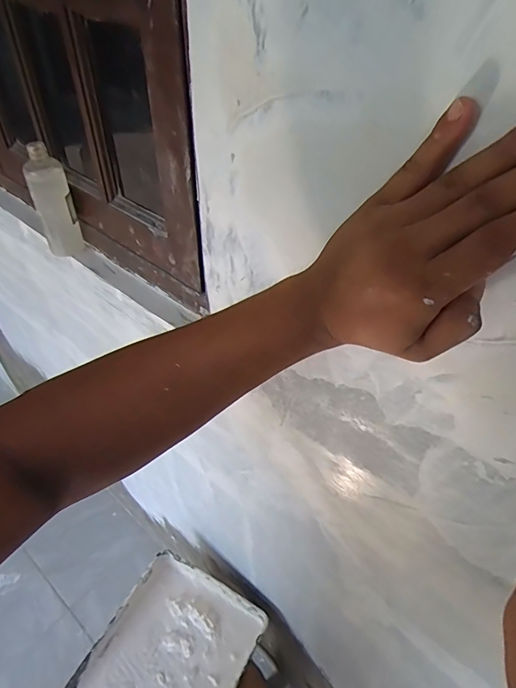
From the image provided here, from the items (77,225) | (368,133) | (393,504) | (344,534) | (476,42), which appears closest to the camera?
(476,42)

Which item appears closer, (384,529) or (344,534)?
(384,529)

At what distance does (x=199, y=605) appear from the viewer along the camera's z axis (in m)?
0.94

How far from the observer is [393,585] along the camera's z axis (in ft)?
1.72

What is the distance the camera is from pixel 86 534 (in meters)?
1.50

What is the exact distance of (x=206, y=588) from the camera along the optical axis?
958 millimetres

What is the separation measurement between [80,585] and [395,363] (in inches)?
56.67

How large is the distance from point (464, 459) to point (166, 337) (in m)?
0.25

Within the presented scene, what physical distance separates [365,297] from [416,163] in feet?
0.25

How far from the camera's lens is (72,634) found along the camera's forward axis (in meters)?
1.31

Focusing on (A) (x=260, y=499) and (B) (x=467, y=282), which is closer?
(B) (x=467, y=282)

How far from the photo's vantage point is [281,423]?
0.51 meters

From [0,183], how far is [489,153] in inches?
33.07

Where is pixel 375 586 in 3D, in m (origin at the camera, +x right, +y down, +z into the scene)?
(0.145, 0.298, 0.553)

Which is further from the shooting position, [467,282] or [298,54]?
[298,54]

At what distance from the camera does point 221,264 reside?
434 mm

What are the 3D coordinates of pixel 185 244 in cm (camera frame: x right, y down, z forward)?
(-8.3, -11.3, 51.2)

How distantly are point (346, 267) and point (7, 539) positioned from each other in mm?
283

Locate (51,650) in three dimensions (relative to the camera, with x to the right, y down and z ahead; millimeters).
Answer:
(-583, 866, 1271)

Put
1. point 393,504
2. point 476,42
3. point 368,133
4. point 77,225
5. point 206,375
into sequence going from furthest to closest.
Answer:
point 77,225 → point 393,504 → point 206,375 → point 368,133 → point 476,42

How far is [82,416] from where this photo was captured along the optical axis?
11.96 inches

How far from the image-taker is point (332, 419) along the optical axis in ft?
1.44

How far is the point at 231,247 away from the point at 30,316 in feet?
2.92
